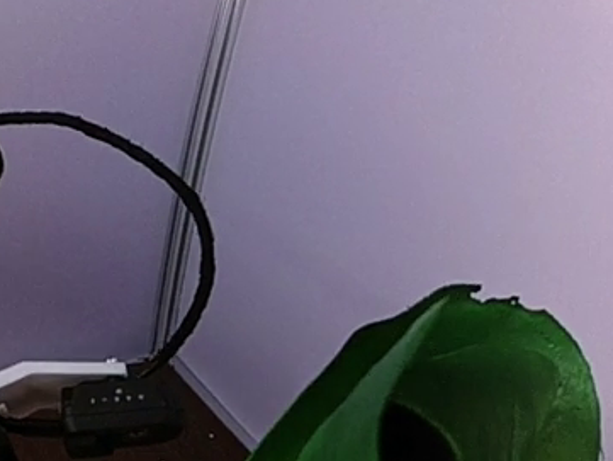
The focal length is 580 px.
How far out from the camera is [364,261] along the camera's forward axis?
663 mm

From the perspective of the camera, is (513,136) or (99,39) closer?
(513,136)

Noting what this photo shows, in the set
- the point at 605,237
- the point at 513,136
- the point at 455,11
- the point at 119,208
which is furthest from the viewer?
the point at 119,208

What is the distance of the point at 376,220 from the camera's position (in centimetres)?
65.0

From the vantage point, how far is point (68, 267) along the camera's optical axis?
32.29 inches

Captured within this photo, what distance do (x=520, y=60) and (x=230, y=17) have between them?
464 mm

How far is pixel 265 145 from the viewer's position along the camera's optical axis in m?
0.79

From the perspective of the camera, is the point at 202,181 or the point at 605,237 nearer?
the point at 605,237

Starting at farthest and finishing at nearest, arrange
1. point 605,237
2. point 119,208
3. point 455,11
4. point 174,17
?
1. point 119,208
2. point 174,17
3. point 455,11
4. point 605,237

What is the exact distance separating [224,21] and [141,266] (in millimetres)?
406

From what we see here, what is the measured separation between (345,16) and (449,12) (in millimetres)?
151

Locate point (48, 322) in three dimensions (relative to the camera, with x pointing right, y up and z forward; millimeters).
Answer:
(-397, -134, 818)

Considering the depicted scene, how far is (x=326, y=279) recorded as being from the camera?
70.9 cm

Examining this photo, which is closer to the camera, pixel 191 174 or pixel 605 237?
pixel 605 237

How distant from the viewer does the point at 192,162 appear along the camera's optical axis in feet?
2.92

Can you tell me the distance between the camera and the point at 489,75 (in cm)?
54.3

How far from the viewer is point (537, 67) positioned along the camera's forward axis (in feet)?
1.66

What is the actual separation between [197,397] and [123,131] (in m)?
0.42

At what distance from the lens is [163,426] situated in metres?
0.23

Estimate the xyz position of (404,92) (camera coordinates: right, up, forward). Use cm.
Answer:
(10.7, 15.2, 61.9)

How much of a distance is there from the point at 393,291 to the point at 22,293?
532mm

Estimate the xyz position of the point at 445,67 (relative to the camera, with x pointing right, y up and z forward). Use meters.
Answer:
(0.145, 0.173, 0.581)

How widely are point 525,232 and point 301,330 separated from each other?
13.17 inches
